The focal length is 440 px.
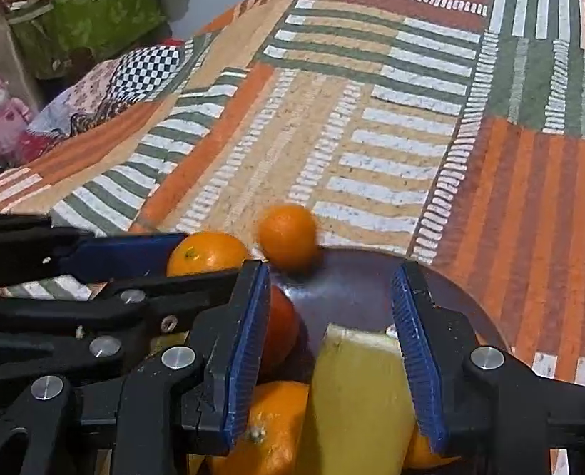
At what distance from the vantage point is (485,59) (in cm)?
34.4

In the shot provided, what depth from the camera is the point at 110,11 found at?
1246 millimetres

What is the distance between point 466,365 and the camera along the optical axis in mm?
77

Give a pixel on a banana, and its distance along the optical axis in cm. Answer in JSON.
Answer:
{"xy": [346, 452], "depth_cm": 12.4}

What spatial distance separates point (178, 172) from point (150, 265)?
0.599 ft

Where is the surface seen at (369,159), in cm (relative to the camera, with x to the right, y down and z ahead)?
(5.6, -5.7, 31.8)

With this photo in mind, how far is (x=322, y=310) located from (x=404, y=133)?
159 mm

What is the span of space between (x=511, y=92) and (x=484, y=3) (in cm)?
13.7

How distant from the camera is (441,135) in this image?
0.314m

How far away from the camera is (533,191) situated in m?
0.266

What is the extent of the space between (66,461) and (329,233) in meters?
0.239

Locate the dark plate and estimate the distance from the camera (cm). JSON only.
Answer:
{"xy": [453, 295], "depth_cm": 21.7}

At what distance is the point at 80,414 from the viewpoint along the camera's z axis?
2.75 inches

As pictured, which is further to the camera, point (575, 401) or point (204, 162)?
point (204, 162)

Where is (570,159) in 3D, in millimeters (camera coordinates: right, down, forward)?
(201, -50, 271)

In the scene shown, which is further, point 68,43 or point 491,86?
point 68,43

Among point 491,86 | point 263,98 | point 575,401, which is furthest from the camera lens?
point 263,98

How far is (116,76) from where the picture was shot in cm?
84.5

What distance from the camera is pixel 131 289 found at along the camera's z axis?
0.121 meters
